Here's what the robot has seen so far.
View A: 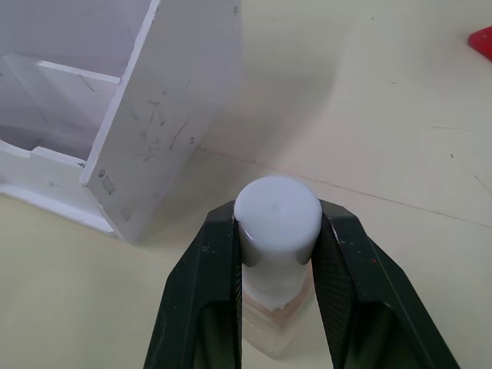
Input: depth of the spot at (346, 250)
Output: approximately 0.07 m
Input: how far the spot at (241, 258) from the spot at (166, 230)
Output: approximately 0.12 m
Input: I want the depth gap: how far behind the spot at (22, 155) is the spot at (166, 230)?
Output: approximately 0.04 m
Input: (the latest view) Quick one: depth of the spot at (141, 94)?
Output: approximately 0.15 m
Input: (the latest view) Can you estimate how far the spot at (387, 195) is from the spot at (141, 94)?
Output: approximately 0.17 m
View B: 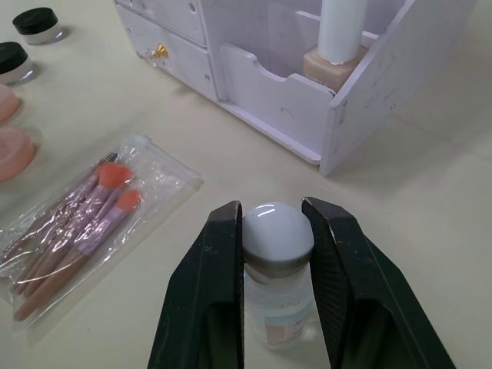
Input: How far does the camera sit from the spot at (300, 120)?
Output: approximately 0.21 m
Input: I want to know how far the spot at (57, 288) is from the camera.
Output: approximately 0.19 m
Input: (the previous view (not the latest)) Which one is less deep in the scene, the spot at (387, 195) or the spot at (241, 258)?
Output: the spot at (241, 258)
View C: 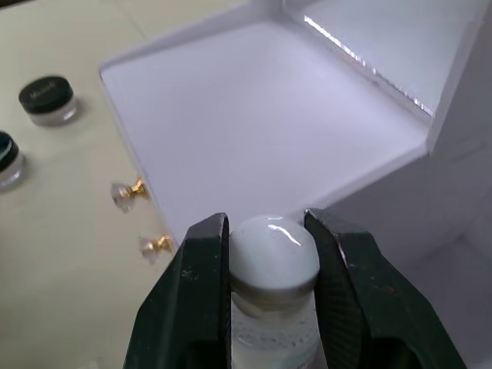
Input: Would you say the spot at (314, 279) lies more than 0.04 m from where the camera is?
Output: yes
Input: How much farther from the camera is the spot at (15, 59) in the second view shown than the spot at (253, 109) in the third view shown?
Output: 0.15 m
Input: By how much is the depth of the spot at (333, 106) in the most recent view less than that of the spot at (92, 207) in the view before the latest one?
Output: 0.03 m
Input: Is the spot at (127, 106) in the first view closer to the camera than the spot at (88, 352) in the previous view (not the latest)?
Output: yes
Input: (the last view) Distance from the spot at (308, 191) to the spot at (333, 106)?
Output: approximately 0.06 m
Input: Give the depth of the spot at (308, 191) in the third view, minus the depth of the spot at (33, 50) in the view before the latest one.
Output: -0.23 m
